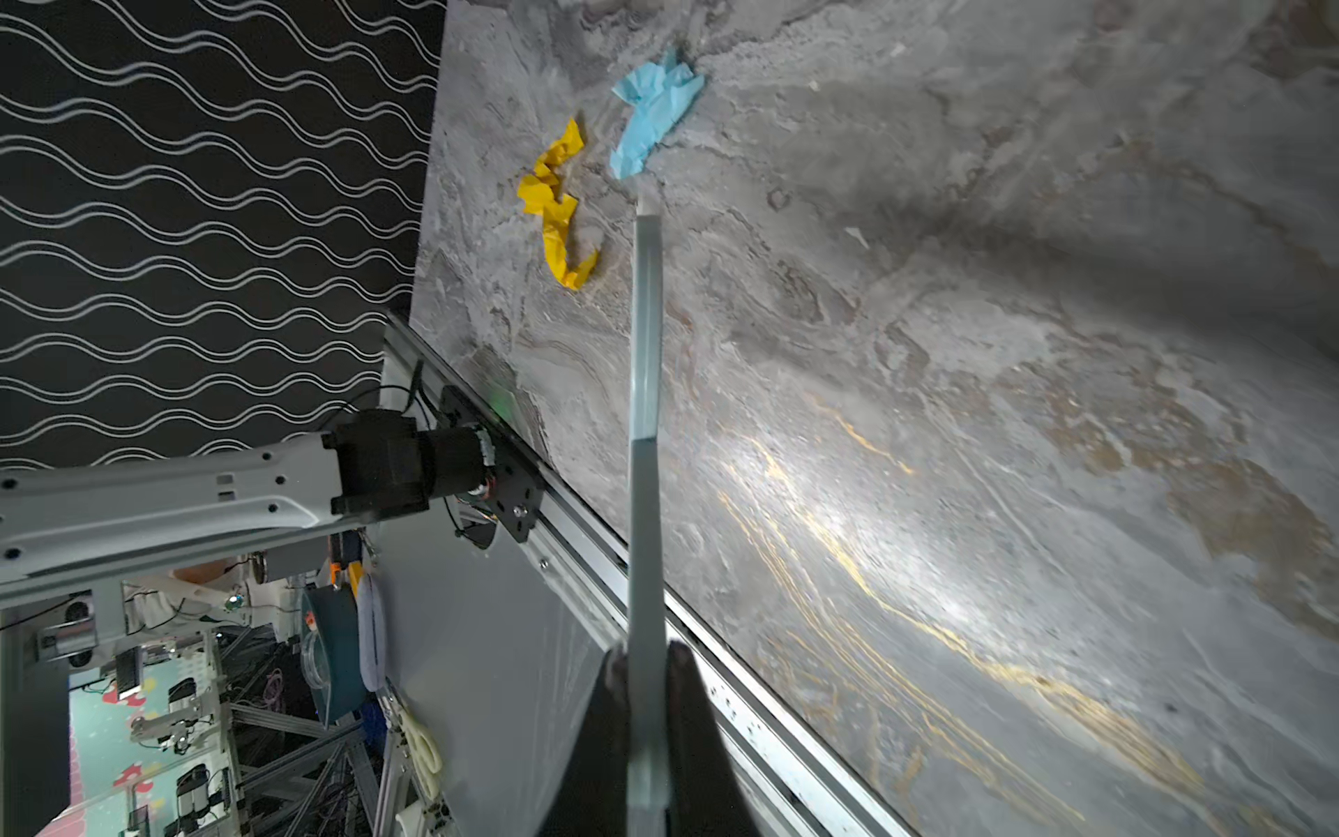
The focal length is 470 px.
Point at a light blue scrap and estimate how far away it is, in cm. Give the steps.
Location: (657, 88)
Edge pixels: (613, 90), (668, 130)
Size in pixels = sqrt((668 - 613)^2 + (130 - 90)^2) = 68 px
Actual size: about 4.5 cm
Depth = focal length * actual size / size in pixels = 470 * 4.5 / 68 = 31.1 cm
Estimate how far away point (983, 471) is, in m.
0.208
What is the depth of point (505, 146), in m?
0.445
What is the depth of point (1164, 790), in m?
0.176
